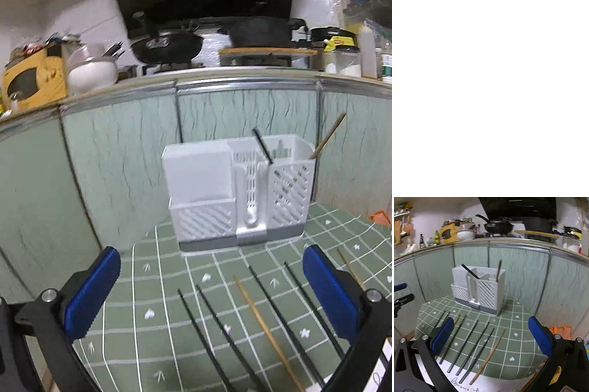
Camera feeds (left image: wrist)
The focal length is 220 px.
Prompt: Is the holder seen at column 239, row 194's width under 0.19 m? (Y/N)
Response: N

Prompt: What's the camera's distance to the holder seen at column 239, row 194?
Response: approximately 13.6 in

